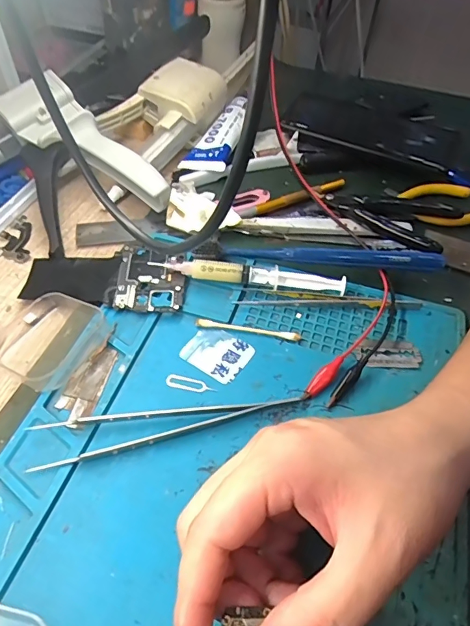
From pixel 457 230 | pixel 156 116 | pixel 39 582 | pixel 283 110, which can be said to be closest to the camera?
pixel 39 582

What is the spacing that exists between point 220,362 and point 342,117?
1.234ft

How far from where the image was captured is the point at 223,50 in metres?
0.543

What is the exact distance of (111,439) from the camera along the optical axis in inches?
10.18

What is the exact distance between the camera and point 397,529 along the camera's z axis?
0.158 meters

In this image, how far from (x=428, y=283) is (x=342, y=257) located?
0.233 feet

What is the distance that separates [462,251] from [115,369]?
285mm

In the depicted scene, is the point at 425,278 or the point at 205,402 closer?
the point at 205,402

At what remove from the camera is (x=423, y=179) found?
0.409 metres

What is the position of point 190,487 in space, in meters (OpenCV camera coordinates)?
(-0.024, 0.094, 0.243)

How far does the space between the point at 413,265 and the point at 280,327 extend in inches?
4.29

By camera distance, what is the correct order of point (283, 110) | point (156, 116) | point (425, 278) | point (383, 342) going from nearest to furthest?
point (383, 342)
point (425, 278)
point (156, 116)
point (283, 110)

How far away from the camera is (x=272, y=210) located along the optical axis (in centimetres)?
40.0

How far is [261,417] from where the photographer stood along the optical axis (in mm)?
271

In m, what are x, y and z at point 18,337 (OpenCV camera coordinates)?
(-0.146, 0.017, 0.307)

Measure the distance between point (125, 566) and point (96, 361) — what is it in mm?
122

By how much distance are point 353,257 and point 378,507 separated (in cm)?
21.1

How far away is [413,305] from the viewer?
0.323m

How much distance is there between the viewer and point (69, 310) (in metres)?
0.317

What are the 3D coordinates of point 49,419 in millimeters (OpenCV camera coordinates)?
(-107, 62, 262)

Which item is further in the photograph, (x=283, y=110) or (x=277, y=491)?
(x=283, y=110)

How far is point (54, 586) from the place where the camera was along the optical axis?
0.694ft

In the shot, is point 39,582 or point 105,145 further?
point 105,145
